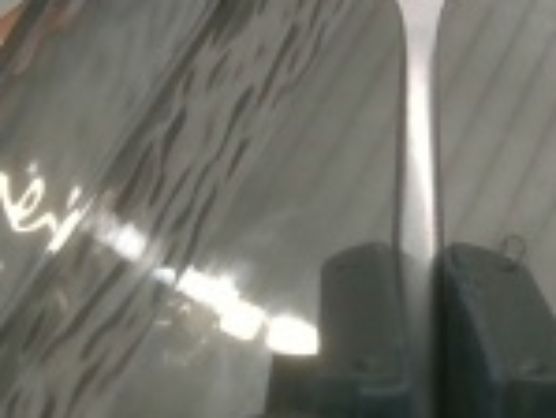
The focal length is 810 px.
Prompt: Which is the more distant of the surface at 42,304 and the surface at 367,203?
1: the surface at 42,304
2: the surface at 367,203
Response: 2

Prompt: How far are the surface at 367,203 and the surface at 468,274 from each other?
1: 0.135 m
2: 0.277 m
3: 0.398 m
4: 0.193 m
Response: 1

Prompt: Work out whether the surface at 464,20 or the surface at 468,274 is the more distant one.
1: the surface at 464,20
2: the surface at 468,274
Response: 1

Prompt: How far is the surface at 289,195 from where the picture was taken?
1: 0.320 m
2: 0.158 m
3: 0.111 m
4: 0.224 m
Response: 4

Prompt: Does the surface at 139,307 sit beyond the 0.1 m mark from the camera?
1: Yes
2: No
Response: 1

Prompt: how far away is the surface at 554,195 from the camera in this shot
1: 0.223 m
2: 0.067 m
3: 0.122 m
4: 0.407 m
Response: 1

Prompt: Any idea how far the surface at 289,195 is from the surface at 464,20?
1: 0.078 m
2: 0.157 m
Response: 1

